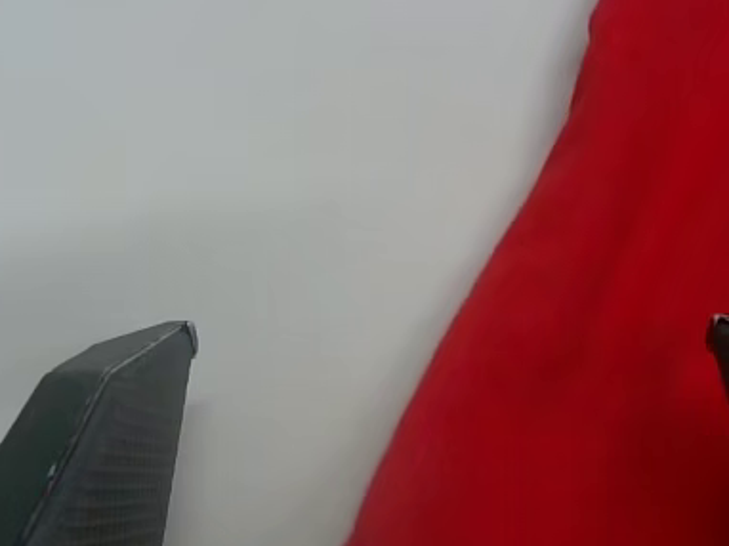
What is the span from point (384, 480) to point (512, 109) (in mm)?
82

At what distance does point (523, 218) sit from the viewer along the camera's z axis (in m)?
0.129

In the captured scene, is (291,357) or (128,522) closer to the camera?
(128,522)

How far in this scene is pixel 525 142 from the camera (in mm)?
143

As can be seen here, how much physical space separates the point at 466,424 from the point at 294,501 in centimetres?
2.5

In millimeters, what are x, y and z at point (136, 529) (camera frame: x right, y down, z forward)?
(-23, 26, 74)

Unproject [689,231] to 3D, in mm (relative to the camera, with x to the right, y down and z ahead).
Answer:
(52, -7, 118)

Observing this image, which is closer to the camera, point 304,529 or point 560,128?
point 304,529

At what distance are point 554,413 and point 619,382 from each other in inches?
0.47

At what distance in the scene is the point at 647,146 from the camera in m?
0.125

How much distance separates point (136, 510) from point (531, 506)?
0.153 ft

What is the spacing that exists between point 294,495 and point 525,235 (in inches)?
2.24

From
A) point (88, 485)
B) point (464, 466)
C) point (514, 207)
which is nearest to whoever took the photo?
point (88, 485)

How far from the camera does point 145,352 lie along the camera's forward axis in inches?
3.19

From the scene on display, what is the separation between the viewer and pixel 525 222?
0.128 m

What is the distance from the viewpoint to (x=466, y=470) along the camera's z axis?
9.2cm

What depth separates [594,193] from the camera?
0.401 ft

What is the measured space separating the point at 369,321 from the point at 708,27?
89 mm

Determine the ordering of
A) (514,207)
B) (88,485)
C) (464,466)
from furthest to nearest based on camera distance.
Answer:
1. (514,207)
2. (464,466)
3. (88,485)

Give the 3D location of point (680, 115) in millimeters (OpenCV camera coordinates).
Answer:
(55, -27, 129)

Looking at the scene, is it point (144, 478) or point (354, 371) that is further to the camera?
point (354, 371)

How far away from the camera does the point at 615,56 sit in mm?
150

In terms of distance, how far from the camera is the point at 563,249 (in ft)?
0.376
